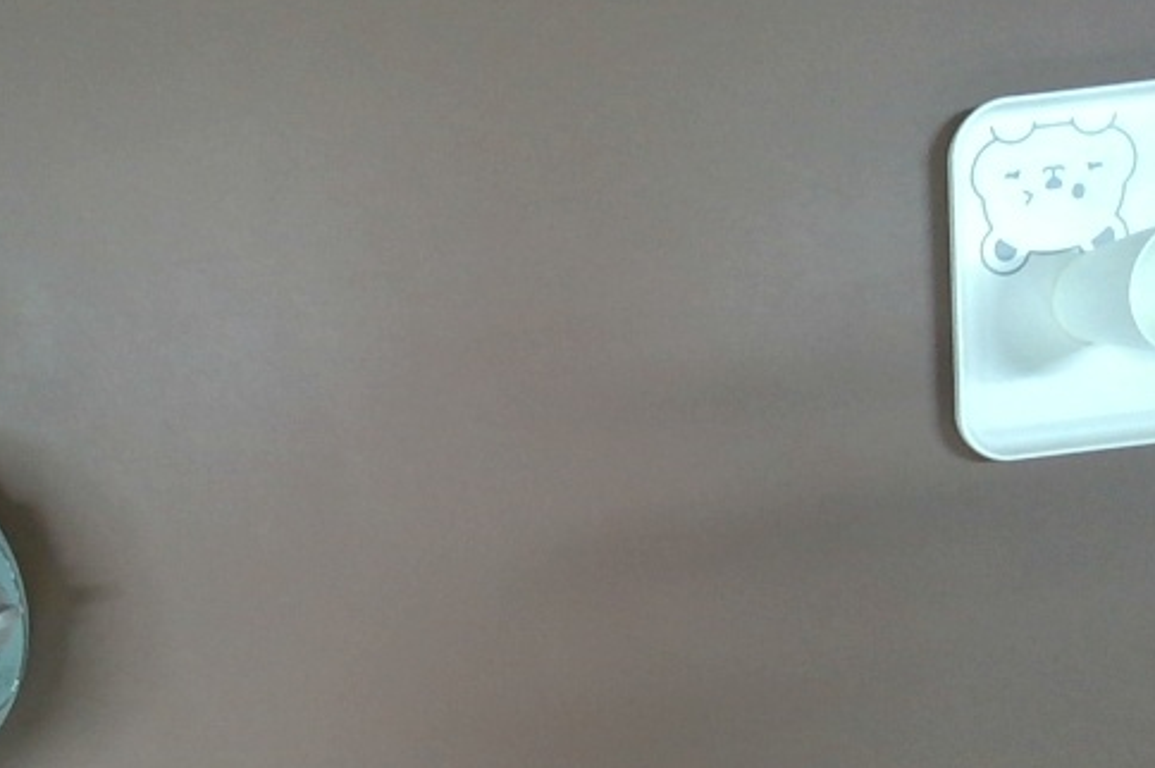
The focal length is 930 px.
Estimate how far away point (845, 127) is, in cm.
56.7
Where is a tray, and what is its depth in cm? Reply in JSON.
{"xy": [1055, 172], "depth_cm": 57.2}
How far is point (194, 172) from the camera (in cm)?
56.5
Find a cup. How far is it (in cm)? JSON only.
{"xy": [1144, 292], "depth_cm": 50.8}
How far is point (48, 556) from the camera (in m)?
0.600
